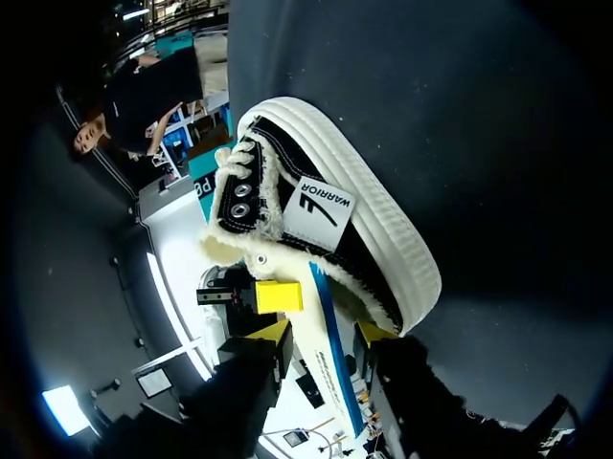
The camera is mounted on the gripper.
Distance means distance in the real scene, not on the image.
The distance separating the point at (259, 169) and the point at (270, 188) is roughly 23 mm.
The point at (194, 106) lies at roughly 927 mm from the camera.
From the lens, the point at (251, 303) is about 205 mm away.
